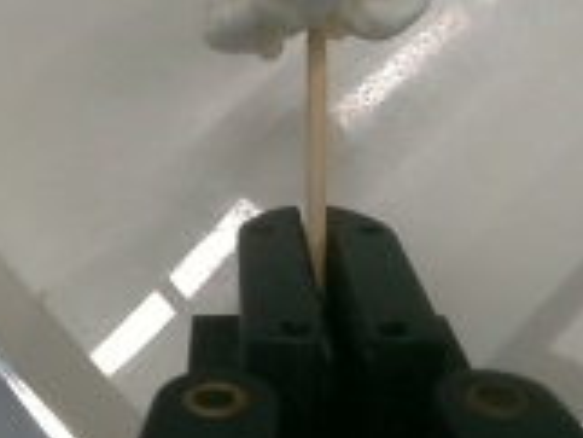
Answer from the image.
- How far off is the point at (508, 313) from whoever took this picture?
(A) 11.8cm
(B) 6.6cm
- A
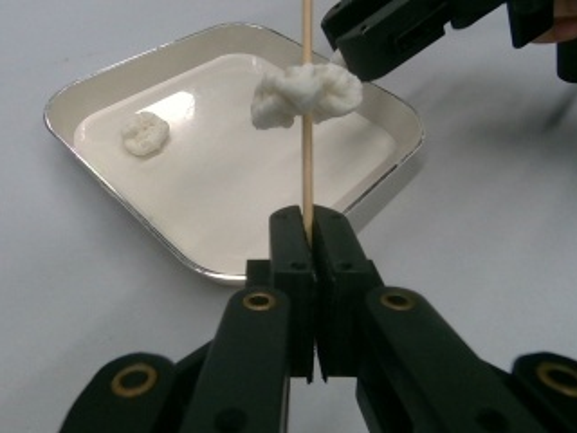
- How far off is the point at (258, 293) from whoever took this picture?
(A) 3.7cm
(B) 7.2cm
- B
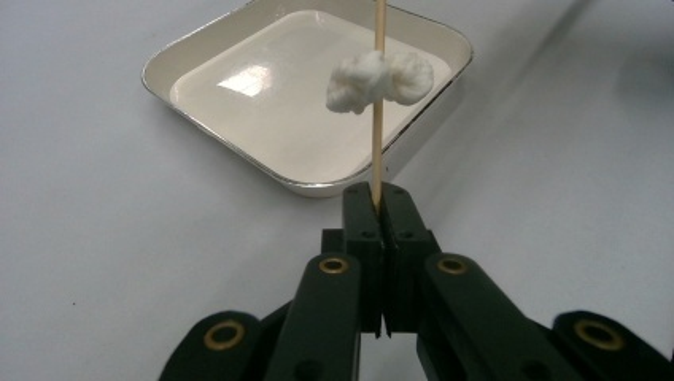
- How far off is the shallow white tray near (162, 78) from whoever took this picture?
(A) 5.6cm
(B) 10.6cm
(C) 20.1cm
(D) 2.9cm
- C
